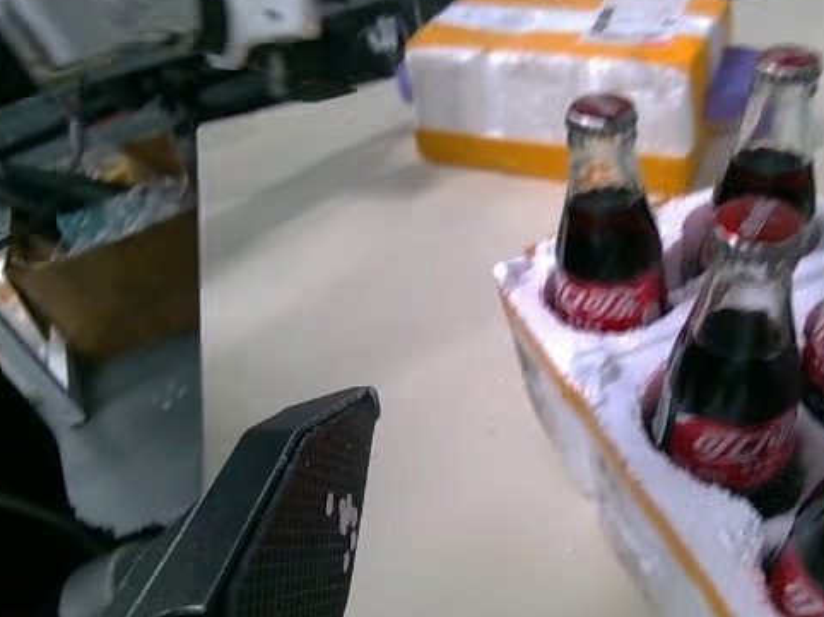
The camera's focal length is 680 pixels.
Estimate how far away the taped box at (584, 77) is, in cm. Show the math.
Real size ≈ 23.8 cm
Edge pixels: (406, 53), (705, 94)
Size in the image = √((705 − 406)² + (94 − 53)²) = 302 px
Depth = focal length × real size ÷ size in the image = 680 × 23.8 ÷ 302 = 53.6 cm
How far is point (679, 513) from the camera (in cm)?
22.6
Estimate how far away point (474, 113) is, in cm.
54.9
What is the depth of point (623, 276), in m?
0.287
